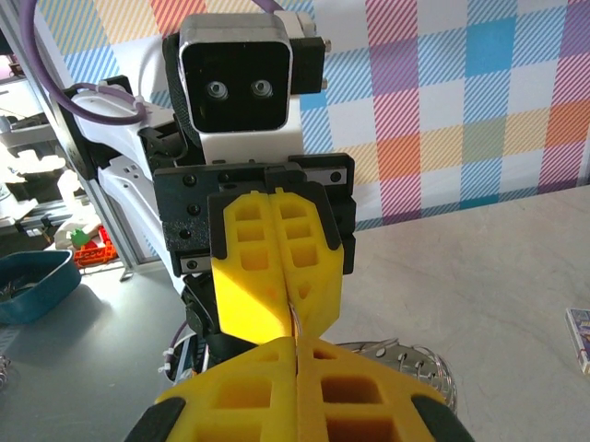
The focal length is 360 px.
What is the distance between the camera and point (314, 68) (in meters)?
0.151

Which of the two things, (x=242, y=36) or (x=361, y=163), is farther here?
(x=361, y=163)

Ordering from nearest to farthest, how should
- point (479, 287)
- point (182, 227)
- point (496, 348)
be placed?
point (182, 227) < point (496, 348) < point (479, 287)

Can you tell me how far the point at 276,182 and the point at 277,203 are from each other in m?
0.015

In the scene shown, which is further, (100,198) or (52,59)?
(100,198)

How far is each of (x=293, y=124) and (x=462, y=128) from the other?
652 mm

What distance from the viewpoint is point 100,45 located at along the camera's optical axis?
610mm

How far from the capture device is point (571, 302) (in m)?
0.491

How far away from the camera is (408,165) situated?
0.748m

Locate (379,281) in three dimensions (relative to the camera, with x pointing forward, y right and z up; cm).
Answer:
(60.5, 14.8, -9.9)

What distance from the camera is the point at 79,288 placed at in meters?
0.755

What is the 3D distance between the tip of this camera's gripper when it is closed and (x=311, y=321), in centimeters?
2.9

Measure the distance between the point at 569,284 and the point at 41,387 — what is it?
792 mm

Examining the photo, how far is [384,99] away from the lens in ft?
2.229

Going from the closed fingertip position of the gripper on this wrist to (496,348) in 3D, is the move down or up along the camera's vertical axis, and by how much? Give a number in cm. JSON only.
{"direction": "down", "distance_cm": 12.4}

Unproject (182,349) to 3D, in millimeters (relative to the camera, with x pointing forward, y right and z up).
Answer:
(555, -166, -196)

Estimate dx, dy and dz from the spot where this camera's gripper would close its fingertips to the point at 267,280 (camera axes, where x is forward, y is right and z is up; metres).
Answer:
(0.033, -0.009, 0.015)

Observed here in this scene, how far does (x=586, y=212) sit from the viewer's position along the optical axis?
0.656 meters

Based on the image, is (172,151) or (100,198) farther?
(100,198)

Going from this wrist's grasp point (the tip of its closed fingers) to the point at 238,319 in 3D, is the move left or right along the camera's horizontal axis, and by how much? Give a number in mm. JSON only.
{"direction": "left", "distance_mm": 20}

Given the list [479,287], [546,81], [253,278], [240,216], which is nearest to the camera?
[253,278]

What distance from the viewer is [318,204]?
15.4 cm

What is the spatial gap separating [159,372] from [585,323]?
1.854ft

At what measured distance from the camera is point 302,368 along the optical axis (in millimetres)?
73

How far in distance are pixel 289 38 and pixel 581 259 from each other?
622 millimetres

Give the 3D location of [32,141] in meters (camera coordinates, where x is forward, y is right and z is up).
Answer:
(0.770, -0.554, 0.174)

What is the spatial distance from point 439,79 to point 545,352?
0.485m
